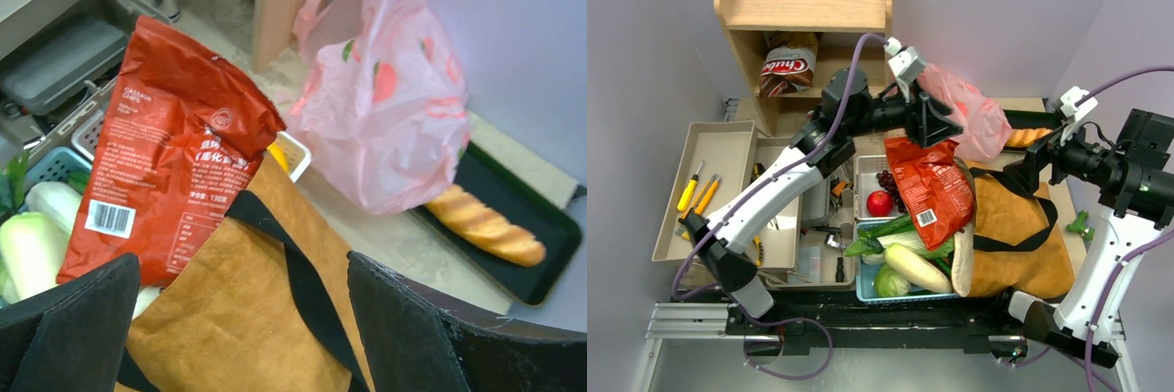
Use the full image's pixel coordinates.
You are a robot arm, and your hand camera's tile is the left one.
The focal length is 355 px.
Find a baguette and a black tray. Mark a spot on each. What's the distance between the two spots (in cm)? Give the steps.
Baguette: pixel (483, 224), depth ≈ 53.4 cm
Black tray: pixel (540, 271), depth ≈ 55.0 cm
Offset across the image ≈ 12.5 cm
Depth offset = 55.0 − 53.4 = 1.6 cm
Distance = √(offset across the image² + depth offset²) = √(12.5² + 1.6²) = 12.6 cm
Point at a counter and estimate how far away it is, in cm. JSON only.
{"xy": [401, 236], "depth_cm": 56.3}
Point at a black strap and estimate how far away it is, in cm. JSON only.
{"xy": [304, 271], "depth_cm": 31.9}
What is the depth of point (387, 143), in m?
0.448
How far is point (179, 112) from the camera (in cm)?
38.5
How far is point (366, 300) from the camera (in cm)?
12.5
